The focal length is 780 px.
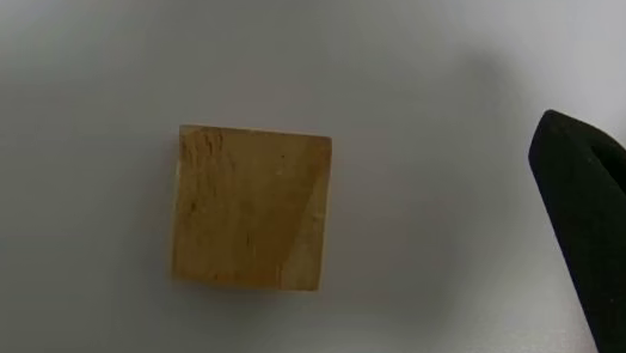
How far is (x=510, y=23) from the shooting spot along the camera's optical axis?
163 mm

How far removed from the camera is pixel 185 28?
0.154m

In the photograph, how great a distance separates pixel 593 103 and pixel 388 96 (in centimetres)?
4.0

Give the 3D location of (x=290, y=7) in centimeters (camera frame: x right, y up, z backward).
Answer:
(-0.5, 3.4, -15.7)

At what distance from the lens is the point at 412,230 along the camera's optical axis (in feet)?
0.524

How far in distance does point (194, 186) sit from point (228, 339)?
40 mm

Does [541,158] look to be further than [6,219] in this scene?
No

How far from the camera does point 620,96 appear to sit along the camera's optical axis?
0.540 ft

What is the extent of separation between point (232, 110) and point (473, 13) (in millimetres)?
51

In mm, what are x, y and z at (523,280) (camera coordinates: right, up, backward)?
(40, -20, -162)

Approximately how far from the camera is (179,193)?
0.422 feet

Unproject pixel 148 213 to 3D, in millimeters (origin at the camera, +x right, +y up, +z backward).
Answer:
(-33, -7, -153)

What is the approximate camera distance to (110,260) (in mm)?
152

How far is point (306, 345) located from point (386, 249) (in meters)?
0.025

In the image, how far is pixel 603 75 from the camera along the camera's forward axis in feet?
0.540

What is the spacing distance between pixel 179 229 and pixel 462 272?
2.39 inches

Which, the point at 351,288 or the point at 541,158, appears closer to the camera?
the point at 541,158

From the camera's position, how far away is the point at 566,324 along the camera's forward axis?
0.535ft

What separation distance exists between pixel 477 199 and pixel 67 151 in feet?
0.269

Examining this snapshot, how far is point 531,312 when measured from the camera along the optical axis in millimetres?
162
